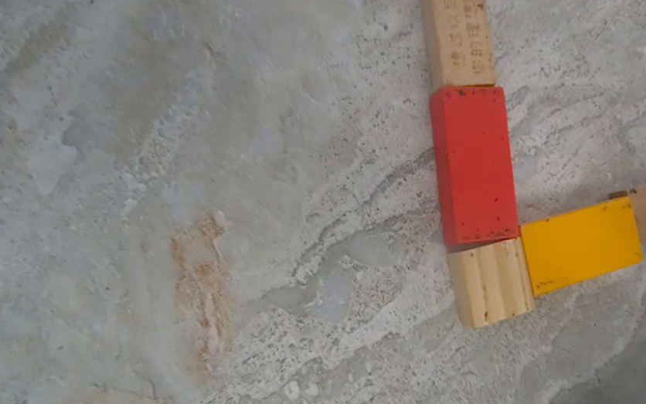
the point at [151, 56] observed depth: 0.21 meters
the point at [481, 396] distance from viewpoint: 0.21 meters
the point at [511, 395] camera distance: 0.21 meters
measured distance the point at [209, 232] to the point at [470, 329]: 0.11 meters
